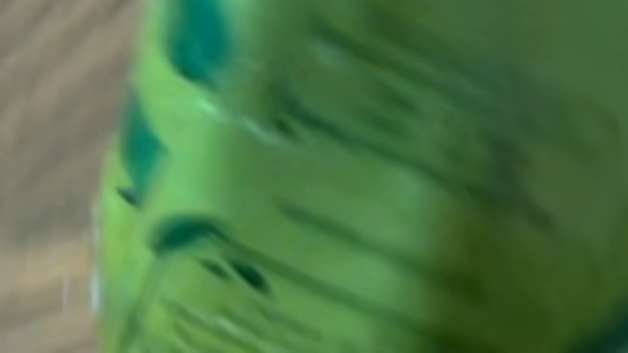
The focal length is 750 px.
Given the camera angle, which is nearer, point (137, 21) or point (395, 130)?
point (395, 130)

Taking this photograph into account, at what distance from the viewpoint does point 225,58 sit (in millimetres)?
72

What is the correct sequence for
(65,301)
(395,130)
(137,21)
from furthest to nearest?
(65,301) > (137,21) > (395,130)

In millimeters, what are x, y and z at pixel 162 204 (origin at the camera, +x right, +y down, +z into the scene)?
(-15, 3, 75)

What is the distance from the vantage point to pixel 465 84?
0.234 ft

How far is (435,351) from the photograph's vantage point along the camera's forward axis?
0.075 m

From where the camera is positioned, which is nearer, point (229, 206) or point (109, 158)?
point (229, 206)

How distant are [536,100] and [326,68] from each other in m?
0.021

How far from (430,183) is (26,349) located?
0.113 m

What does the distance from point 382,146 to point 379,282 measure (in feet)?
0.044

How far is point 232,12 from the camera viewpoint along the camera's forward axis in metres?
0.071

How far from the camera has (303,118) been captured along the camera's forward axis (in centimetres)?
7.1

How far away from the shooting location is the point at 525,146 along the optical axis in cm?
7.3

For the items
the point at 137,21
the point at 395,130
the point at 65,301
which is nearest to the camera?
the point at 395,130

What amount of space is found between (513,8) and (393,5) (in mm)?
12

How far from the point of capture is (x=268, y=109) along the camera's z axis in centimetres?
7.1

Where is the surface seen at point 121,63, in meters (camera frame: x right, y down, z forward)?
(-0.032, -0.019, 0.126)

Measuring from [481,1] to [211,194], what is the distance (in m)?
0.032

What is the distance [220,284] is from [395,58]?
0.028 meters

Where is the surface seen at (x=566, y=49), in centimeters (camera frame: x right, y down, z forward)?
(2.5, -1.2, 7.2)

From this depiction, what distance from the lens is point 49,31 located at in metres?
0.130

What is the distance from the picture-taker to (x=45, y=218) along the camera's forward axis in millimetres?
142
